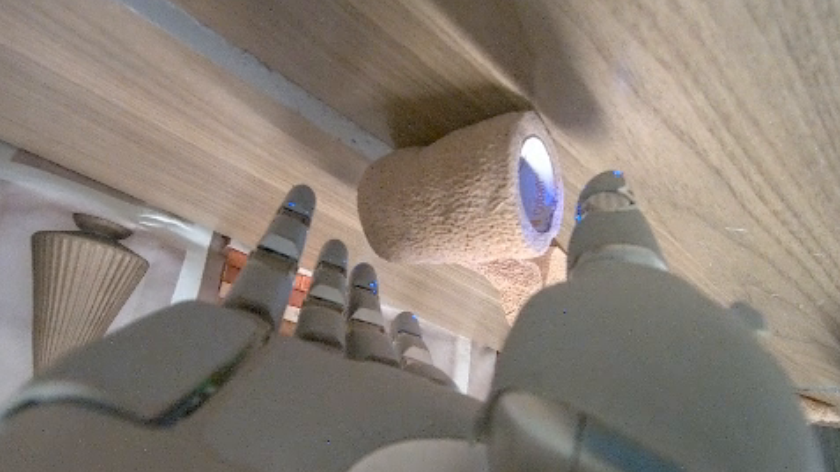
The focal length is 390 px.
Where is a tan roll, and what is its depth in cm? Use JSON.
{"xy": [451, 203], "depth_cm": 14.3}
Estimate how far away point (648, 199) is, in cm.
18.0
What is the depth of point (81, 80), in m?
0.206
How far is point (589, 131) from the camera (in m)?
0.151
